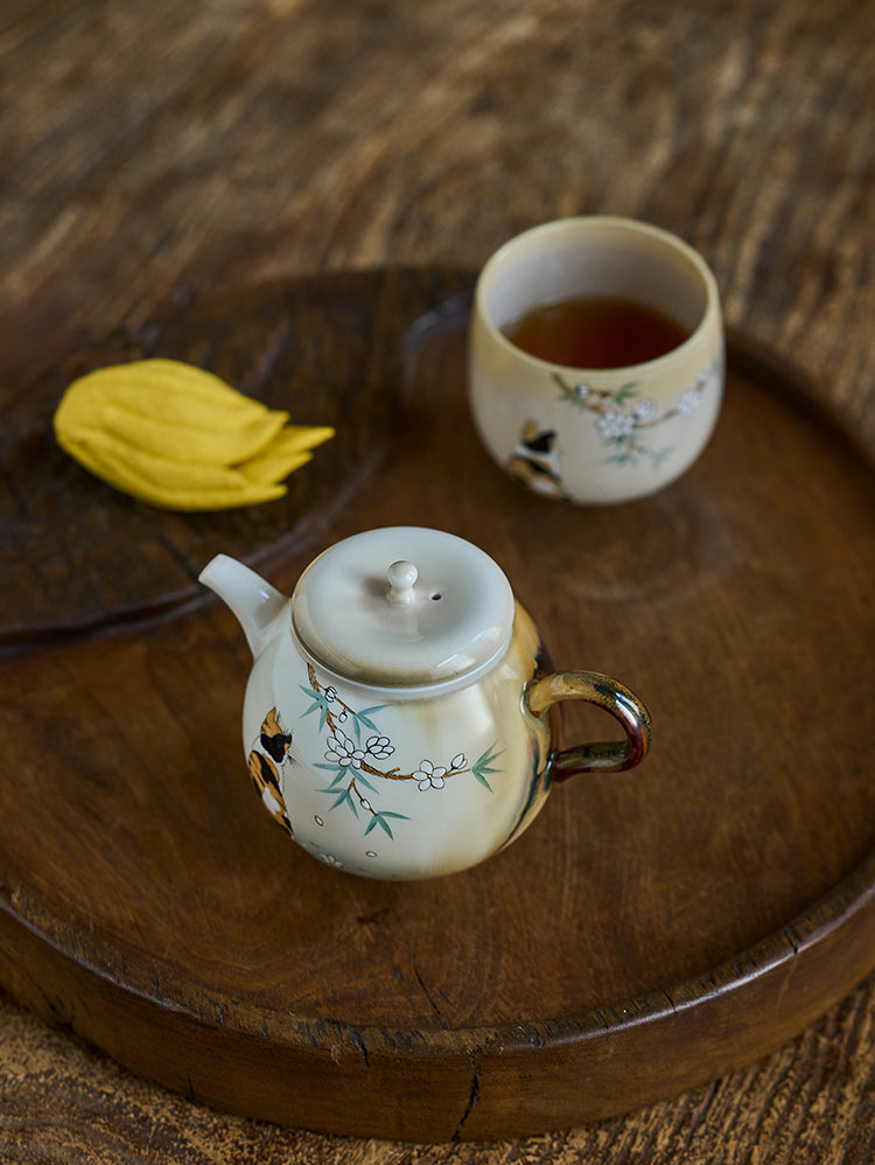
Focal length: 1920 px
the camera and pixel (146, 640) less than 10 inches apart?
Nope.

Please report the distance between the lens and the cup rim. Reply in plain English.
I'd estimate 26.2 inches.

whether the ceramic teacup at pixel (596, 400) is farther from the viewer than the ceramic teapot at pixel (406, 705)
Yep.

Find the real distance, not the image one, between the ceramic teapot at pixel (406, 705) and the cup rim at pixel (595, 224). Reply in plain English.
Somewhere around 9.0 inches.

